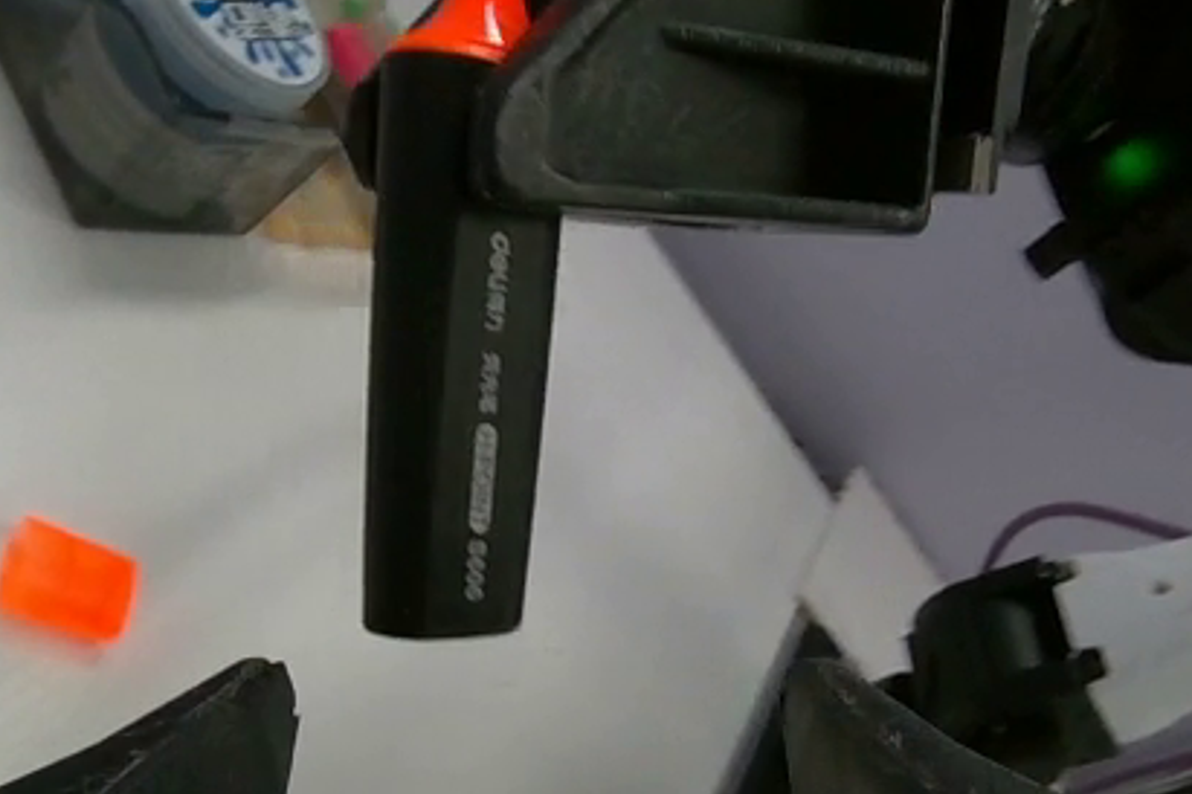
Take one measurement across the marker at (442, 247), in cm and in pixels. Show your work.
Real size ≈ 2.2 cm
Edge pixels: (376, 246), (556, 251)
Size in the image = √((556 − 376)² + (251 − 246)²) = 180 px
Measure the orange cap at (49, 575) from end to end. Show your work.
Real size ≈ 3.2 cm
Edge pixels: (5, 561), (131, 603)
Size in the image = √((131 − 5)² + (603 − 561)²) = 133 px
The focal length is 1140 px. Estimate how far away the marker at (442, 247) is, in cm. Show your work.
Depth = focal length × real size / size in the image = 1140 × 2.2 / 180 = 13.9 cm
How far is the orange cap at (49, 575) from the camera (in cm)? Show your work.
Depth = focal length × real size / size in the image = 1140 × 3.2 / 133 = 27.4 cm
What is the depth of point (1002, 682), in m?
0.445
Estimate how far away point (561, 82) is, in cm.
13.9
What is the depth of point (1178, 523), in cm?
72.8
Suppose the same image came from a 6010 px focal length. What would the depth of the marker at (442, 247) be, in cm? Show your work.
Depth = focal length × real size / size in the image = 6010 × 2.2 / 180 = 73.5 cm
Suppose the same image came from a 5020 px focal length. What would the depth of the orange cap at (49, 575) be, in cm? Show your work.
Depth = focal length × real size / size in the image = 5020 × 3.2 / 133 = 120.8 cm
